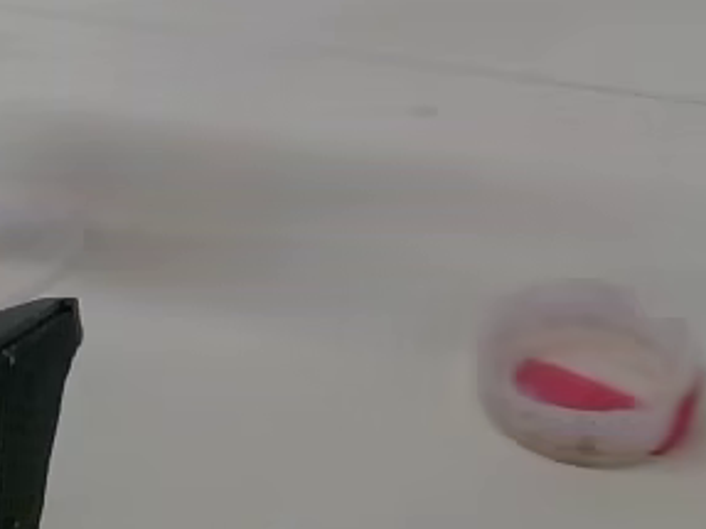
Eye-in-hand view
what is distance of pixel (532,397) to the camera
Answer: roughly 19.0 cm
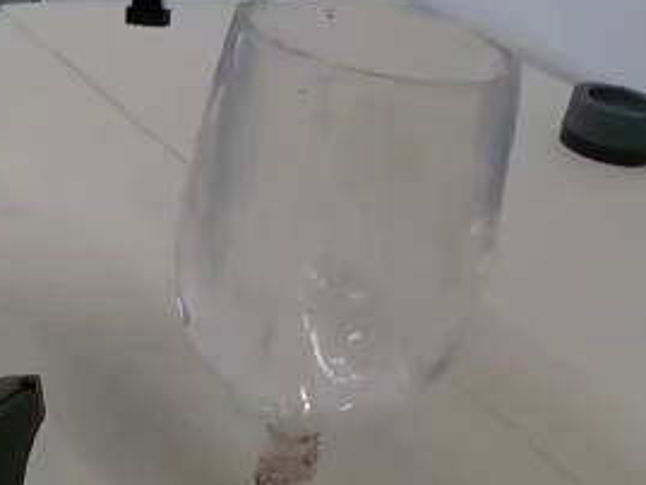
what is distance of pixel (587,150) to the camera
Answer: roughly 61.9 cm
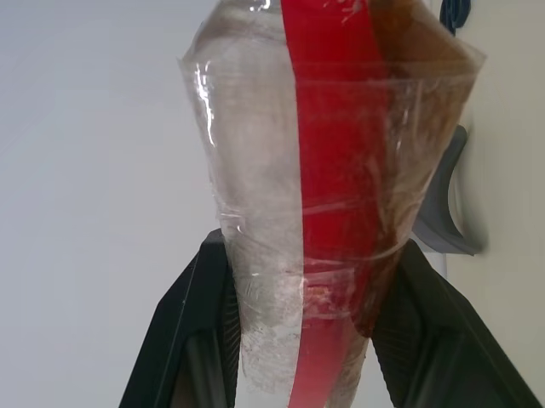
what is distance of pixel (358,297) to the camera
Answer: roughly 6.7 cm
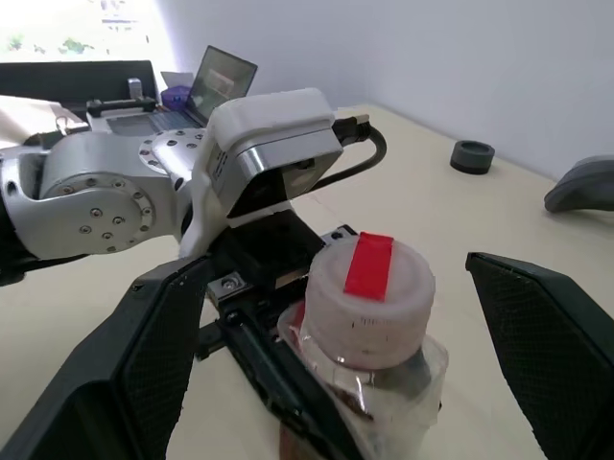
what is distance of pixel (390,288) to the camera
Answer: roughly 11.1 cm
